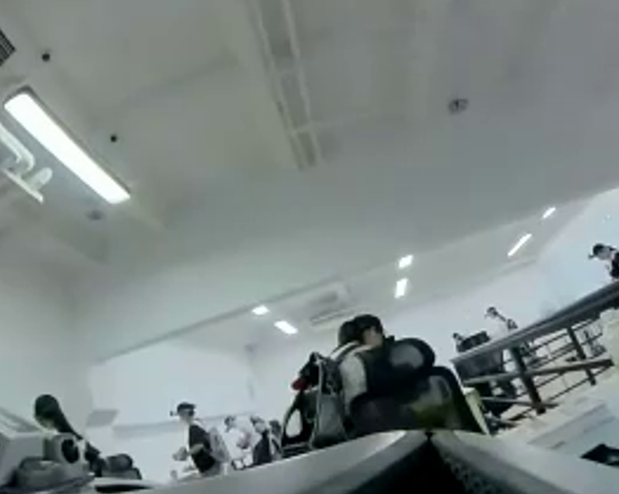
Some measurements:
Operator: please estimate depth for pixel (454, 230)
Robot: 3.35m
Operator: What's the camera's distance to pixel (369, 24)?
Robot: 2.63m
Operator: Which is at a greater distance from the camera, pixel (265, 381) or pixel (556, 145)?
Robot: pixel (265, 381)
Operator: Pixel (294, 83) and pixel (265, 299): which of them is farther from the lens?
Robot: pixel (265, 299)
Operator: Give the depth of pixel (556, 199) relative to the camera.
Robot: 3.13m
